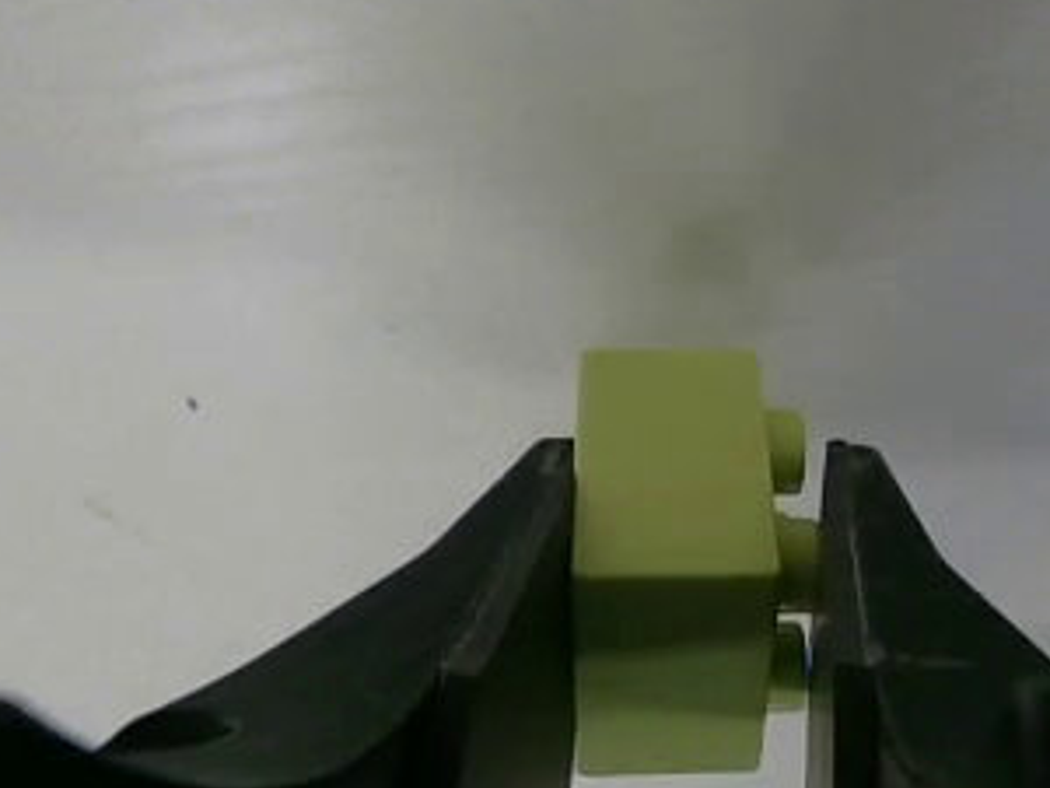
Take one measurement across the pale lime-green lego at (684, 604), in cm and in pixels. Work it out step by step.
Physical size ≈ 4.3 cm
Endpoints: (680, 771), (692, 351)
Apparent size = sqrt((692 - 680)^2 + (771 - 351)^2) = 420 px
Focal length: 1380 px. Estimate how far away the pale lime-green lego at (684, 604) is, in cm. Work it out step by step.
Distance = focal length * physical size / apparent size = 1380 * 4.3 / 420 = 14.1 cm
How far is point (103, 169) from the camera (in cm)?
15.7
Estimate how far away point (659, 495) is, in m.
0.133
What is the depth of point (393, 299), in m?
0.170
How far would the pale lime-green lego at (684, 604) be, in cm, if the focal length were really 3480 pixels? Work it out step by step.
Distance = focal length * physical size / apparent size = 3480 * 4.3 / 420 = 35.6 cm
